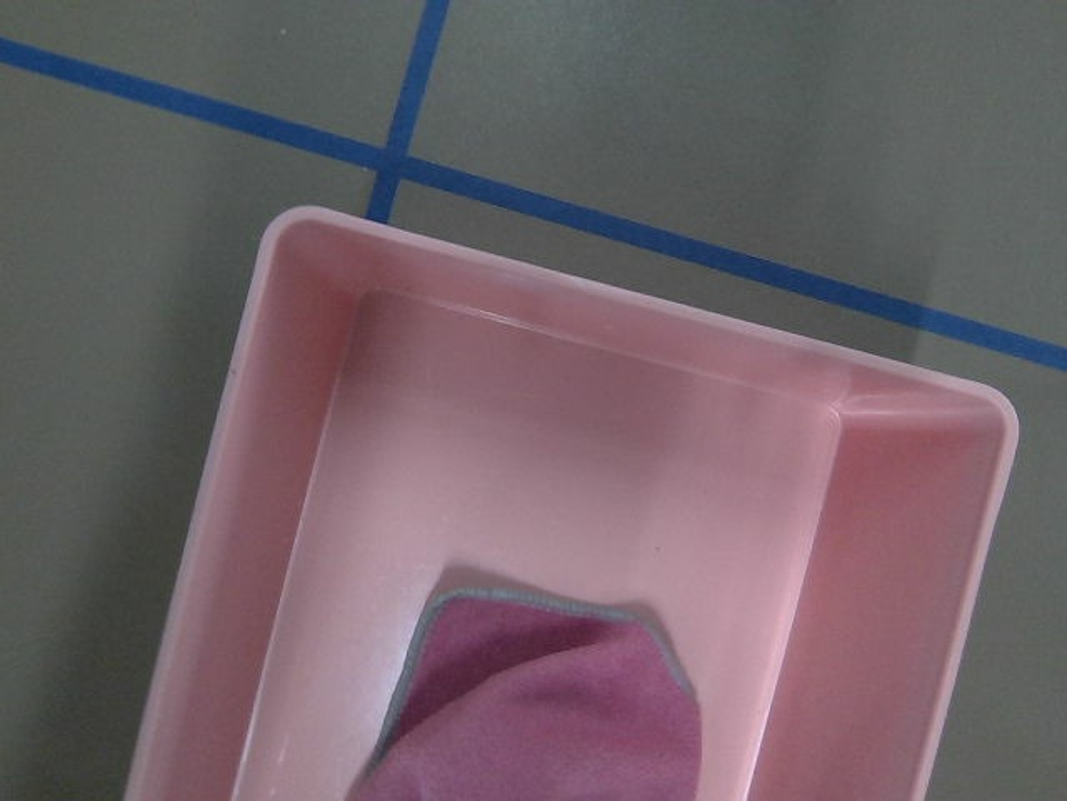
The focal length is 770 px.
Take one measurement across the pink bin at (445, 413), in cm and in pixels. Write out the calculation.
Actual span ~ 24.4 cm
Edge pixels: (199, 498), (951, 686)
Span in pixels = sqrt((951 - 199)**2 + (686 - 498)**2) = 775 px
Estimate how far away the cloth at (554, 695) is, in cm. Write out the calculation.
Actual span ~ 12.9 cm
Edge pixels: (394, 695), (692, 695)
Span in pixels = 692 - 394 = 298 px
Distance = focal length * actual span / span in pixels = 770 * 12.9 / 298 = 33.3 cm
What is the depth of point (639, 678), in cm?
32.7
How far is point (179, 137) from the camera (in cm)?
32.9
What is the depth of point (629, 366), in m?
0.335
